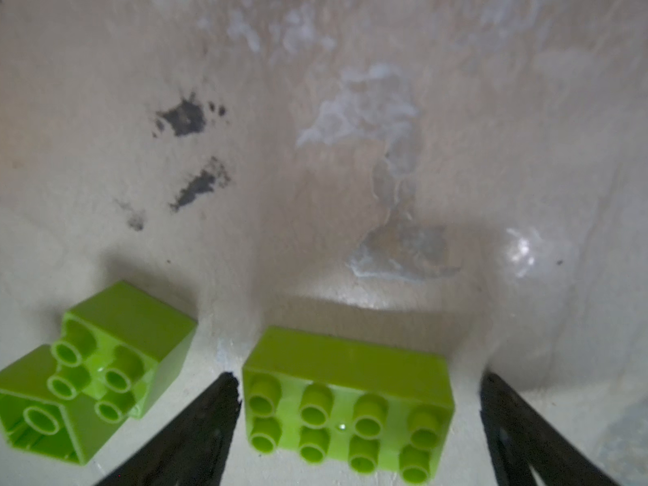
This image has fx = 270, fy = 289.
* **measured fingertip distance to the square lime brick seen at (354, 402) (cm):** 1.4
